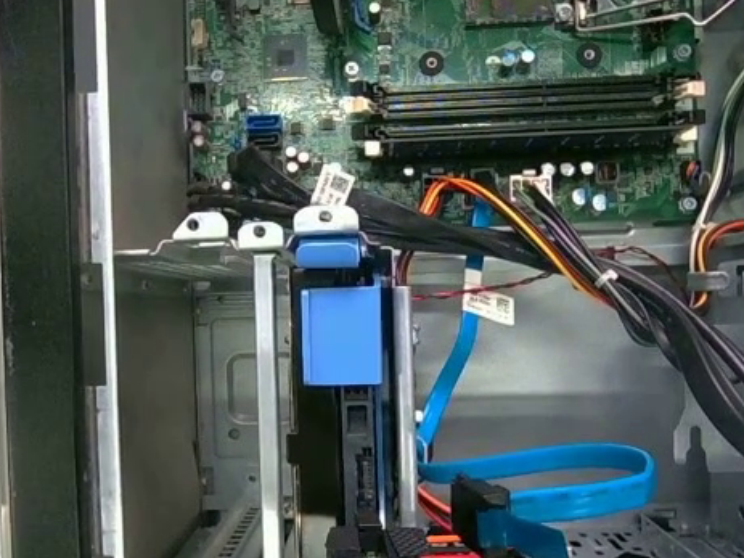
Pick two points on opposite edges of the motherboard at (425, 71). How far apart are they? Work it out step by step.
True span ~ 24.5 cm
Edge pixels: (187, 71), (696, 71)
Span in pixels = 696 - 187 = 509 px
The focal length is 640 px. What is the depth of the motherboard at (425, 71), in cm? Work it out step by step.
Distance from the camera = focal length * true span / span in pixels = 640 * 24.5 / 509 = 30.8 cm
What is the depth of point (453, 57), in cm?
30.8
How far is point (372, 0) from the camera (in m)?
0.310
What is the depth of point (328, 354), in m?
0.172
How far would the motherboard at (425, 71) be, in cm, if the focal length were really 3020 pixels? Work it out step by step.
Distance from the camera = focal length * true span / span in pixels = 3020 * 24.5 / 509 = 145.4 cm
